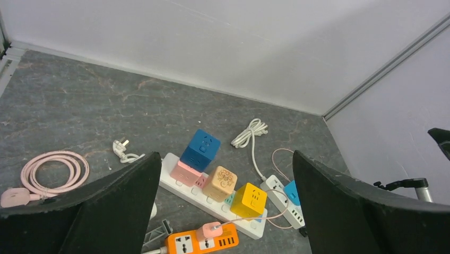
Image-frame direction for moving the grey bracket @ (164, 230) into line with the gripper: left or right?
right
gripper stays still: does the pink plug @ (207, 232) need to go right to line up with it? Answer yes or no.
yes
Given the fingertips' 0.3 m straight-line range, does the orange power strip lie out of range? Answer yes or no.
yes
